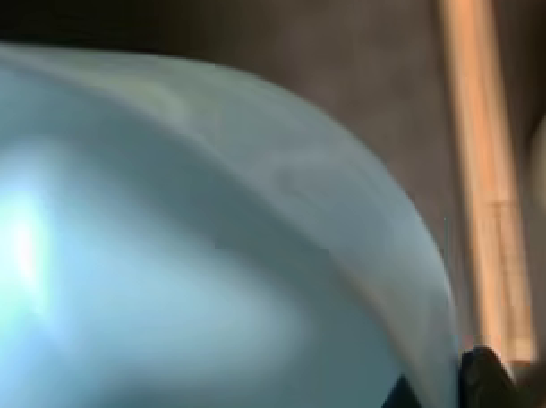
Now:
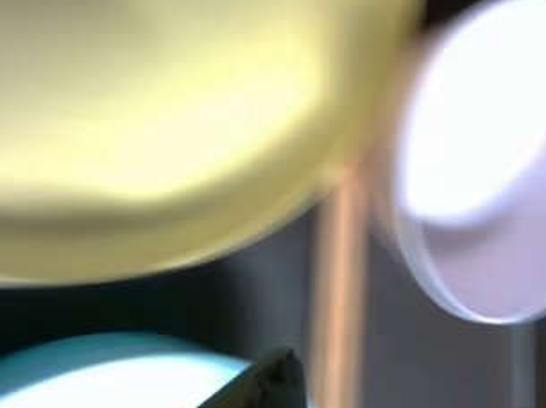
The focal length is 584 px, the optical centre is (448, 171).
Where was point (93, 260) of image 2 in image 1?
out of view
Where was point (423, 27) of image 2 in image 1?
out of view
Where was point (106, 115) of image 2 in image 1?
out of view
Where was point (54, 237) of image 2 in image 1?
out of view
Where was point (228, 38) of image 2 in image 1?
out of view
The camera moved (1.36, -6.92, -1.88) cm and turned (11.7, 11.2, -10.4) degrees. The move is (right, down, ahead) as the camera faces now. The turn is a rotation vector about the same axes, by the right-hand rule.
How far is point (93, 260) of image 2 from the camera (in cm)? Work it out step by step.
Match in image 1: out of view, so can't triangulate
Depth by eye ≈ 15.2 cm
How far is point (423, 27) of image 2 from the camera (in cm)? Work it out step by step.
Match in image 1: out of view, so can't triangulate
Depth by eye ≈ 23.0 cm
